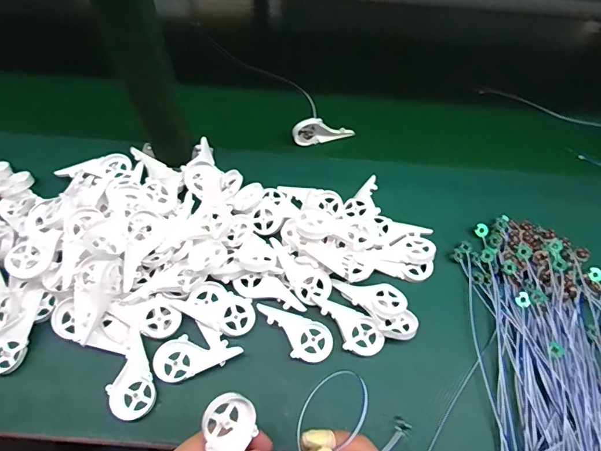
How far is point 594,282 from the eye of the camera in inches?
20.64

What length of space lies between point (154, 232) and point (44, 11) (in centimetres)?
157.0

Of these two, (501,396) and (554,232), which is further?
(554,232)

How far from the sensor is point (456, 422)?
1.437ft

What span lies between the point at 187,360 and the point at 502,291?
1.259 ft

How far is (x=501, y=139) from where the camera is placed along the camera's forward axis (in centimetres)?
62.6

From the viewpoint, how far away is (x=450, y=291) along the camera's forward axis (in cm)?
51.8

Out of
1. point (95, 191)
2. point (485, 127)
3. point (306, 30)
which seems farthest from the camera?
point (306, 30)

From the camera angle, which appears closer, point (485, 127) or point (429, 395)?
point (429, 395)

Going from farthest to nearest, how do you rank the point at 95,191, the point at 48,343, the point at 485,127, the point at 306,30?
1. the point at 306,30
2. the point at 485,127
3. the point at 95,191
4. the point at 48,343

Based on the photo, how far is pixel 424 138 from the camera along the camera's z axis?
625mm

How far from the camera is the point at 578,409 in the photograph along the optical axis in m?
0.44

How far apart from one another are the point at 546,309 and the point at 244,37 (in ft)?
4.52

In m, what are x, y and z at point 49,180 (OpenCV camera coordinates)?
(-0.341, -0.061, 0.560)

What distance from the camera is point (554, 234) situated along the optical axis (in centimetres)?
53.7

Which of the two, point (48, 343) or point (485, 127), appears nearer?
point (48, 343)

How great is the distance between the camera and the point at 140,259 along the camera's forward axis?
0.47 m

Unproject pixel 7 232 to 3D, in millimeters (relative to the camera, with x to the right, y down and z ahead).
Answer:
(-347, 8, 488)

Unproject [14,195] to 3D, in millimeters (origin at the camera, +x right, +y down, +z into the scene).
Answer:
(-374, -40, 539)

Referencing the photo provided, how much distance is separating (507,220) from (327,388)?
326 millimetres

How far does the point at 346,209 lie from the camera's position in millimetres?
549

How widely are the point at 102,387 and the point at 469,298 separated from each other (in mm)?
430

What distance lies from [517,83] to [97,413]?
63.77 inches
